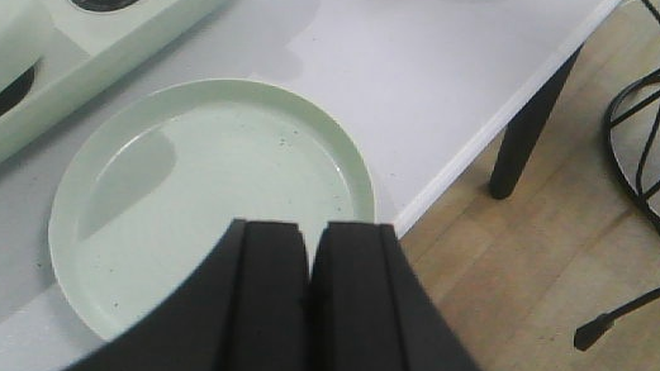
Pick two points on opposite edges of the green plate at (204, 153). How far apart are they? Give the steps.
Physical size ≈ 18.2 cm
Edge pixels: (50, 248), (343, 131)
Apparent size = √((343 − 50)² + (248 − 131)²) = 315 px
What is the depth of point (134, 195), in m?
0.38
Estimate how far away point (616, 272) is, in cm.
125.9
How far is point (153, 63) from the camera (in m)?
0.45
